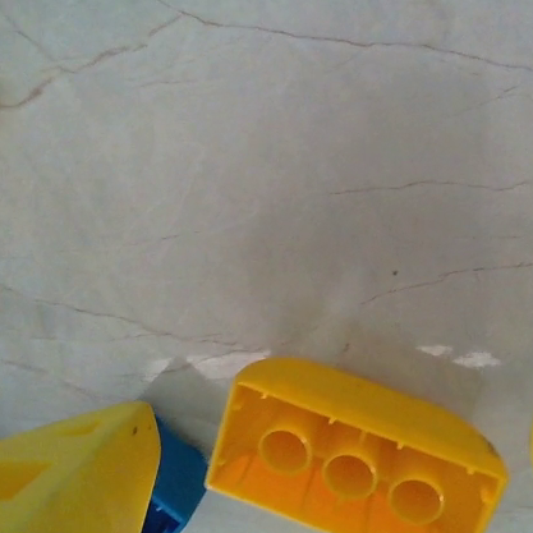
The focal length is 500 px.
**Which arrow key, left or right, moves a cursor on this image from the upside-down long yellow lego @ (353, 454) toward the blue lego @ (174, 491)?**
Left.

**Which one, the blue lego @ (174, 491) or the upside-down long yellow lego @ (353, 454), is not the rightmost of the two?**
The blue lego.

